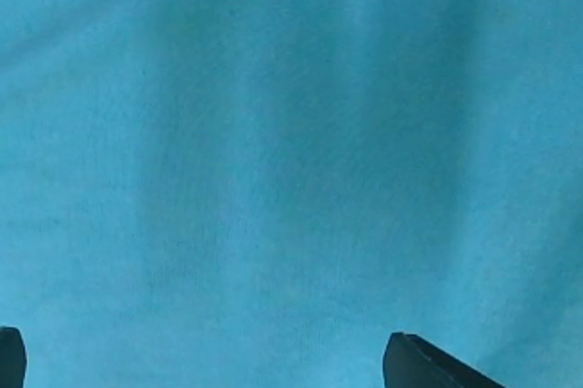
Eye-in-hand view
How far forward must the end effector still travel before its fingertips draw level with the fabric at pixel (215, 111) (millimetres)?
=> 74 mm
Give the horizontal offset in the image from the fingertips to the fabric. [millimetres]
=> 3 mm to the right
